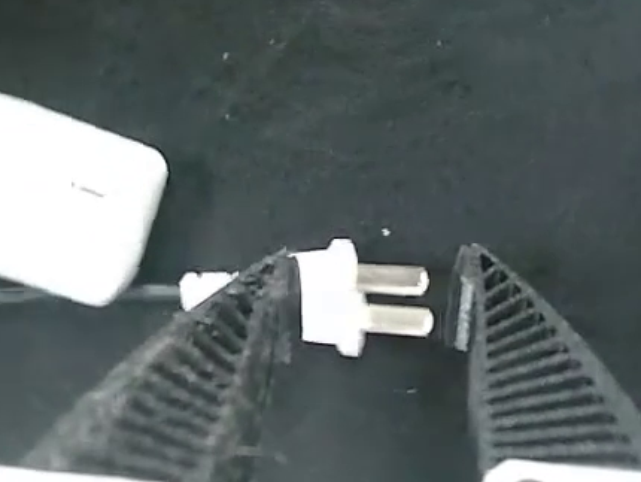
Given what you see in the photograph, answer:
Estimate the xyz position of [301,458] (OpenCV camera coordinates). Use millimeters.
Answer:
(-4, 48, 156)

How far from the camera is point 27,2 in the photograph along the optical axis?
0.448 ft

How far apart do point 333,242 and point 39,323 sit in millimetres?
64

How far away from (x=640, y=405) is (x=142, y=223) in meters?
0.119

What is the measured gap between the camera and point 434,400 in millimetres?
155

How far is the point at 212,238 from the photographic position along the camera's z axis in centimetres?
14.6

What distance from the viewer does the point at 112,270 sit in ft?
0.424

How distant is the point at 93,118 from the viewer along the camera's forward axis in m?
0.141

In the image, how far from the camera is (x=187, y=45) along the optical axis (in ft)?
0.456

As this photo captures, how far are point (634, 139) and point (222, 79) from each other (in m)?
0.091

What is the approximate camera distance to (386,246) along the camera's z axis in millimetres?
148

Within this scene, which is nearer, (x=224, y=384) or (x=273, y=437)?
(x=224, y=384)

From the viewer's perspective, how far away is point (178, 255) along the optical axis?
0.146 m

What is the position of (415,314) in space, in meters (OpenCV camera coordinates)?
(0.020, 0.016, 0.147)

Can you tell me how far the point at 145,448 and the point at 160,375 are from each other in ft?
0.039

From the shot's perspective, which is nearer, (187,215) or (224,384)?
(224,384)

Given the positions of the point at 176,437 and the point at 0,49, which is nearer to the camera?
the point at 176,437

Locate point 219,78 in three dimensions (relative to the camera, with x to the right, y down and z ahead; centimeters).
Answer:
(-2.1, -3.4, 14.0)

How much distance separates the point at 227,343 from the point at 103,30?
73mm

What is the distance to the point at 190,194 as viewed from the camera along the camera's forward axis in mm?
144
